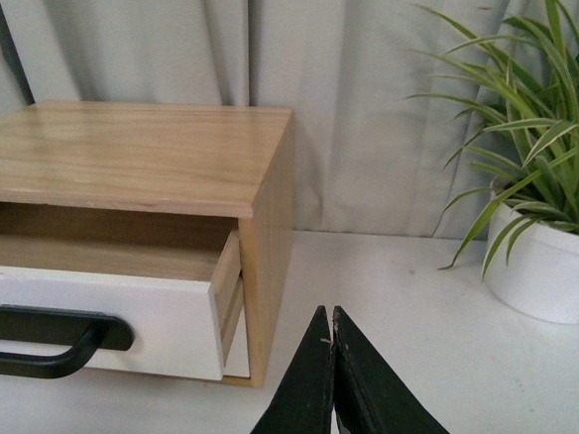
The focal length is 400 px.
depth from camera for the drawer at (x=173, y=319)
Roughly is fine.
23 centimeters
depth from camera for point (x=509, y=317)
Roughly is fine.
47 centimeters
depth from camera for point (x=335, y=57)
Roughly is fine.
48 centimeters
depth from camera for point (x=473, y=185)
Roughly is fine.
54 centimeters
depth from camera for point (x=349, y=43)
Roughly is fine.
47 centimeters
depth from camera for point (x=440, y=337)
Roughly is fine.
45 centimeters
